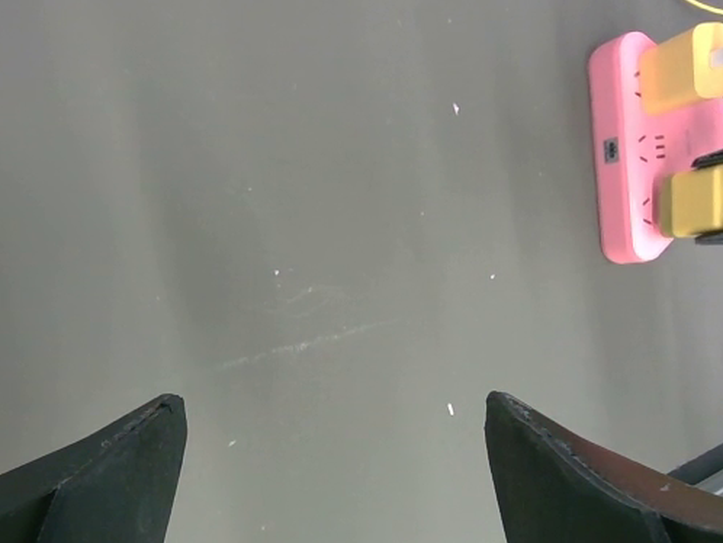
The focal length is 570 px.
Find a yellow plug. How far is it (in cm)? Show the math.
Pixel: (678, 76)
Edges: (677, 36), (695, 102)
Size in pixels = sqrt((695 - 677)^2 + (102 - 36)^2) = 68 px
True size: about 4.1 cm
Depth = focal length * true size / size in pixels = 570 * 4.1 / 68 = 34.4 cm
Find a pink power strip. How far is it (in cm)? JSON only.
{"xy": [639, 148], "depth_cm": 37.3}
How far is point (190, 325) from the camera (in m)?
0.28
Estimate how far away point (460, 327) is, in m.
0.36
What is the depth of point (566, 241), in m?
0.39
